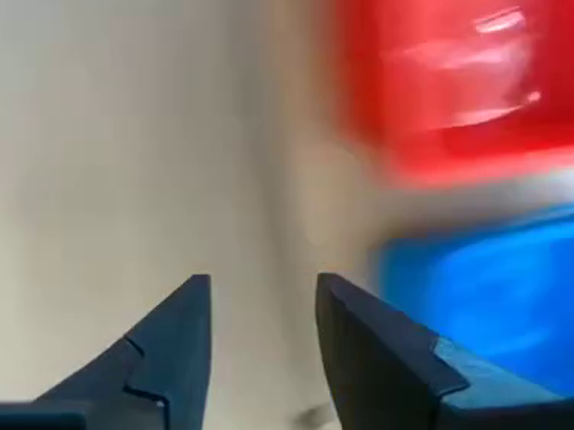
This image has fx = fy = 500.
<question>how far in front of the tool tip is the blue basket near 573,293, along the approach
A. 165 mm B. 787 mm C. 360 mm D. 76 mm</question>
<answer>A. 165 mm</answer>
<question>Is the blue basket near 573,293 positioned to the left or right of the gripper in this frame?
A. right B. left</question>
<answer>A. right</answer>
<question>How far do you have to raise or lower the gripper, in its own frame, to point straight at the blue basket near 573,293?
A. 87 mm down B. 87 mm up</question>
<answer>A. 87 mm down</answer>
